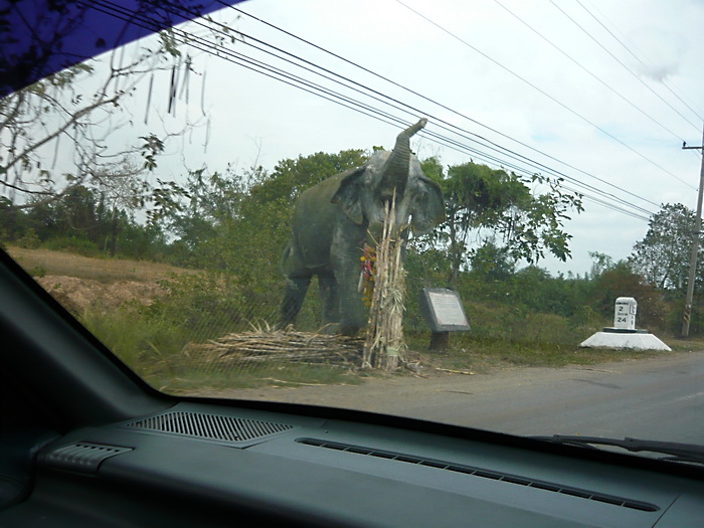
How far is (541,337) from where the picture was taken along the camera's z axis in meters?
5.91

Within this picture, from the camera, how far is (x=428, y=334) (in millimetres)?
7168

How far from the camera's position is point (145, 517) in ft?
6.66

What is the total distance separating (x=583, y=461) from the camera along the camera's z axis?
1.95 metres

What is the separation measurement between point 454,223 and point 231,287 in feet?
7.97

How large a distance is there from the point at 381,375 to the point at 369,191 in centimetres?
340

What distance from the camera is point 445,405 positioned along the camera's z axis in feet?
14.9

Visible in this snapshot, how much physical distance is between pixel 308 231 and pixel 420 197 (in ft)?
5.82

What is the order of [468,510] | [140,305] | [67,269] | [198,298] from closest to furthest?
[468,510]
[67,269]
[140,305]
[198,298]

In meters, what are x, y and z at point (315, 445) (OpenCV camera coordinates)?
(-0.12, 0.61, 2.29)

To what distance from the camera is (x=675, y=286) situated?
4.55m

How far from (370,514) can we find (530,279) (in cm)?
419

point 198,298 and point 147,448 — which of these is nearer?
point 147,448

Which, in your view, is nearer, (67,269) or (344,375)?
(67,269)

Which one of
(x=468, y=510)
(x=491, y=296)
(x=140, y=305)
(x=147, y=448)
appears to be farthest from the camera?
(x=491, y=296)

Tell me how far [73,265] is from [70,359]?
3.31 ft

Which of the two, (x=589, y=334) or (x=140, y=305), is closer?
(x=140, y=305)

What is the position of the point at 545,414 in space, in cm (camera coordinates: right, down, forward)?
(104, 81, 363)

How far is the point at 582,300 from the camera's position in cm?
552

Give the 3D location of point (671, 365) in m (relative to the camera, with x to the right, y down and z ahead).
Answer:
(2.27, 0.72, 4.82)

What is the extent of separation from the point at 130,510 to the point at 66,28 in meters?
1.96

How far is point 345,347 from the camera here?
282 inches

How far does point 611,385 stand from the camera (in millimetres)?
4441
